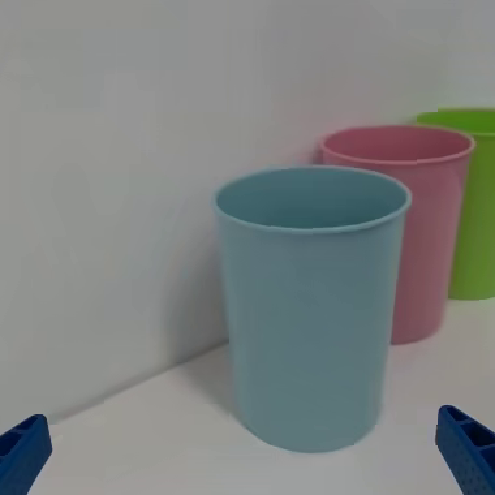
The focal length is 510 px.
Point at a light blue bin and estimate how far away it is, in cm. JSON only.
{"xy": [308, 319], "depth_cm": 39.4}
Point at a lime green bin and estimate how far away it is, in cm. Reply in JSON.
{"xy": [490, 199], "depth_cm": 60.8}
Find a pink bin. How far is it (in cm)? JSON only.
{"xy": [422, 227], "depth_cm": 53.3}
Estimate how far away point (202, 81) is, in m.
0.50
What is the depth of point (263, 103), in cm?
54.9
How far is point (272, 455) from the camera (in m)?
0.46
